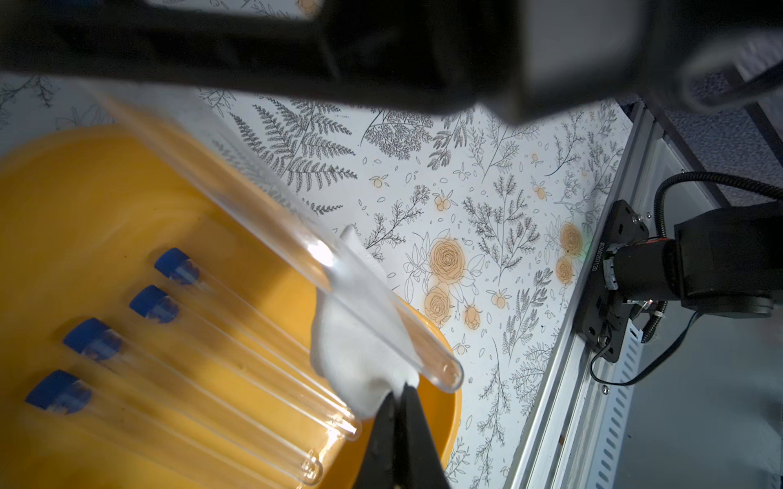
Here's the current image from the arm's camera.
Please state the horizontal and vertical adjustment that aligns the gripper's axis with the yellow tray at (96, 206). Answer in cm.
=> left 16.0 centimeters, up 3.8 centimeters
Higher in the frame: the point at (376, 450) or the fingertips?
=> the fingertips
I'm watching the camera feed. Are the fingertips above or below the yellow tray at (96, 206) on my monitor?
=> below
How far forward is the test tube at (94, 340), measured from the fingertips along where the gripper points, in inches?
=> roughly 1.7 inches
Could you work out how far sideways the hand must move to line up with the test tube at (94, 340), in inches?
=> left 6.2 inches
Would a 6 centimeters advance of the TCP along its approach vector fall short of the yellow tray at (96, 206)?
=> yes
